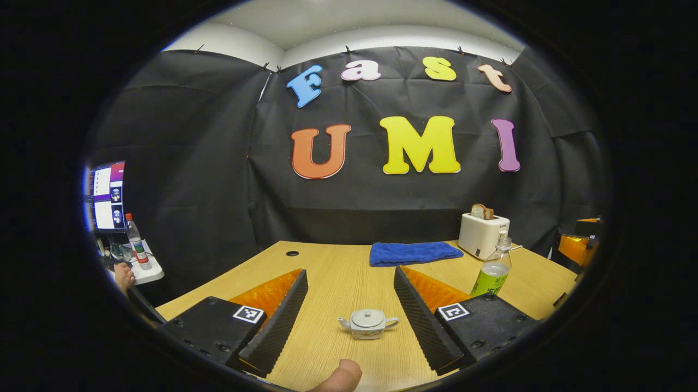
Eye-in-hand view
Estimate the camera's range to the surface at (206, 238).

58.1 cm

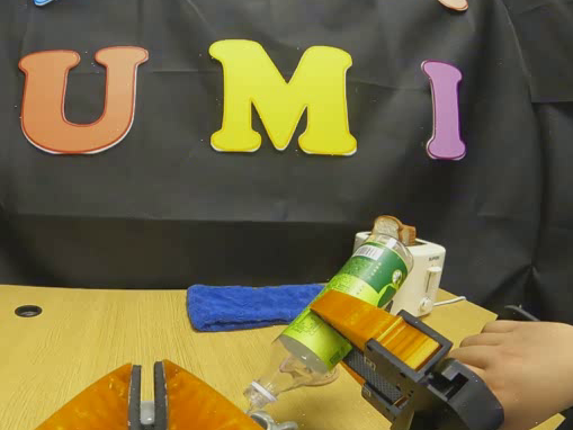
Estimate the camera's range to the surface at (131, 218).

68.2 cm

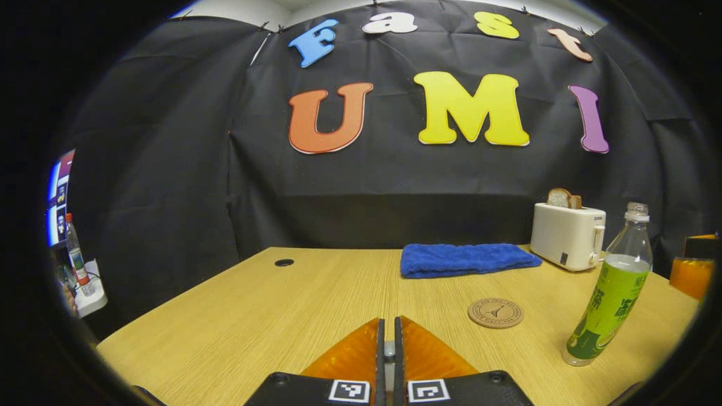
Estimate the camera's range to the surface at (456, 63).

56.6 cm

